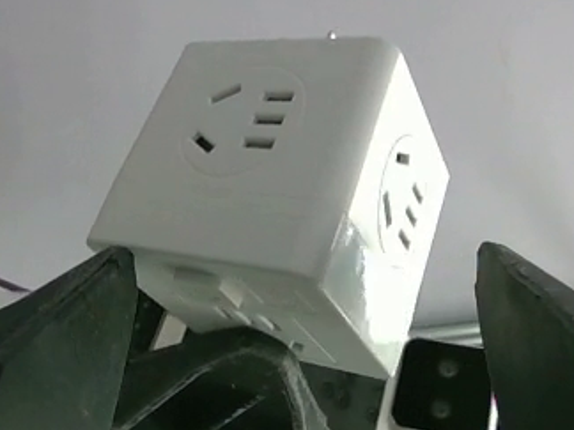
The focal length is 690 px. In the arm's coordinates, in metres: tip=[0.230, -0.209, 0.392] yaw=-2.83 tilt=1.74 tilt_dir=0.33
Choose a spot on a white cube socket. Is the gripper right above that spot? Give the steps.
White cube socket: at (275, 202)
Where the gripper would land: (302, 258)
Error right in the image ≈ -0.006 m
Error up in the image ≈ -0.013 m (as if seen from straight overhead; perspective puts the point's pixel above the landing spot)
Image right, in the arm's axes = (cos(yaw), sin(yaw)) = (cos(-2.83), sin(-2.83)) = (-0.952, -0.307)
Image up, in the arm's axes = (-sin(yaw), cos(yaw)) = (0.307, -0.952)
Move = error right * image right + error up * image up = -0.006 * (-0.952, -0.307) + (-0.013) * (0.307, -0.952) = (0.002, 0.014) m
Goal = tip + move = (0.230, -0.209) + (0.002, 0.014) = (0.232, -0.195) m
Length of the move = sqrt(0.002^2 + 0.014^2) = 0.014 m
Lined up (within 0.02 m)? 0.014 < 0.02, so yes
